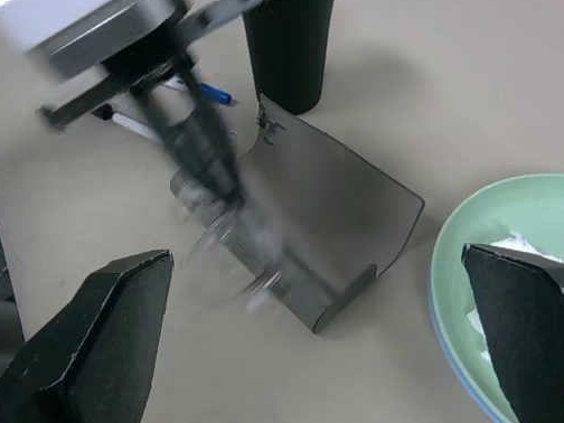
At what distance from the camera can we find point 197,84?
0.208 meters

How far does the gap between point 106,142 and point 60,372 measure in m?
0.353

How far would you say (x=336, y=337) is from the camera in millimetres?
268

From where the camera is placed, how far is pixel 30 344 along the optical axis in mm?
64

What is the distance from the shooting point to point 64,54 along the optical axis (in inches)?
4.96

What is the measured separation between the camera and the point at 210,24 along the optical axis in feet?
0.715

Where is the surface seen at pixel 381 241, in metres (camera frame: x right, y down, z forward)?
(0.068, 0.021, 0.305)

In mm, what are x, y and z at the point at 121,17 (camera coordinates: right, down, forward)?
(-46, -56, 125)

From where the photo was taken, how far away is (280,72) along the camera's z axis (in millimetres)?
351

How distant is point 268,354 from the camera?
0.264 meters

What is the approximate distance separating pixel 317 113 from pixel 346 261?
151 millimetres

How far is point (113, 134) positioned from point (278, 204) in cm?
16.7

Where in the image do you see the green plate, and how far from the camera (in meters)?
[542,217], 0.303 meters

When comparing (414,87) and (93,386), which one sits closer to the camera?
(93,386)

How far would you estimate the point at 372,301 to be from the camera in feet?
0.920

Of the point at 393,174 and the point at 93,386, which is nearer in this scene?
the point at 93,386

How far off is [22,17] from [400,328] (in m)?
0.244

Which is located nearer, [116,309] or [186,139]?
[116,309]
